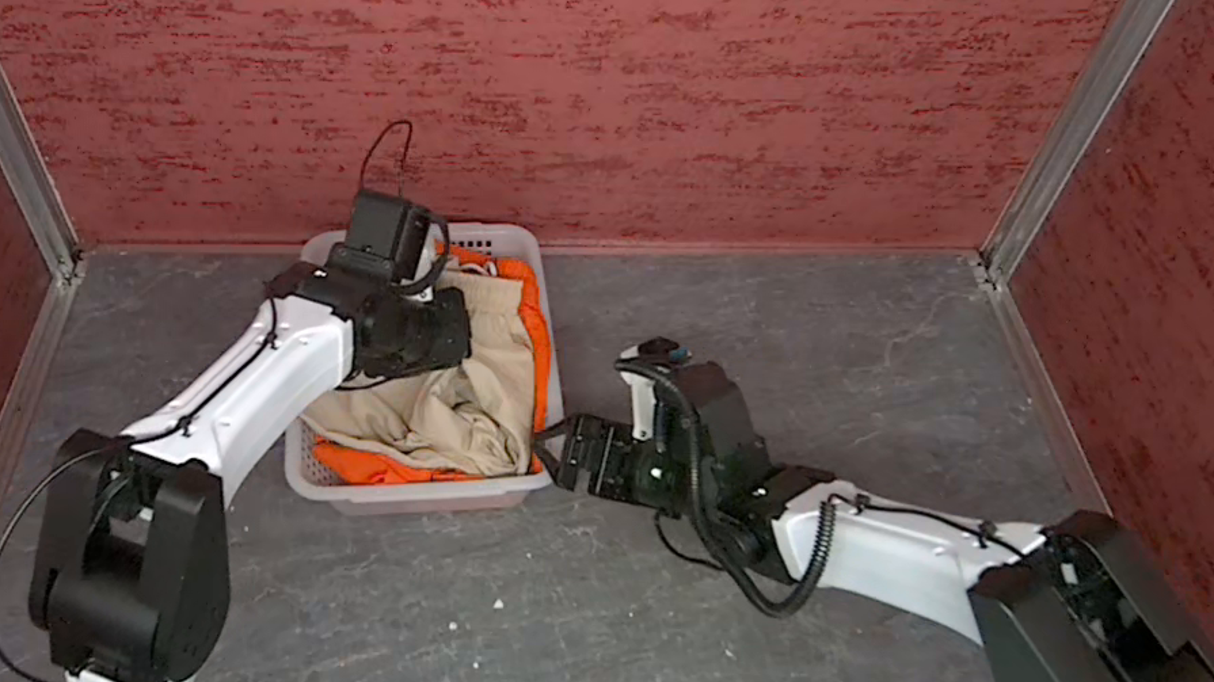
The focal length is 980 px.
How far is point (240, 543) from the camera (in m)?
0.980
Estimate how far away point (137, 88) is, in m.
1.092
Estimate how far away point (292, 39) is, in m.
1.039
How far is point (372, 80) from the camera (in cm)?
107.6
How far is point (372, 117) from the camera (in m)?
1.116
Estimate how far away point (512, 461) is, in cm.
94.8
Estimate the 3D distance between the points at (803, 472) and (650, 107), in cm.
53.0
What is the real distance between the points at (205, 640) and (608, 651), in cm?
45.6
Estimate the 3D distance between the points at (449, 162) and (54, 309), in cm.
53.6
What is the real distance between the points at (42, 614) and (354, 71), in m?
0.696
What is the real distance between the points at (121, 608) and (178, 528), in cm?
6.0
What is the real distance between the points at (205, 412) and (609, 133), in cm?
70.0
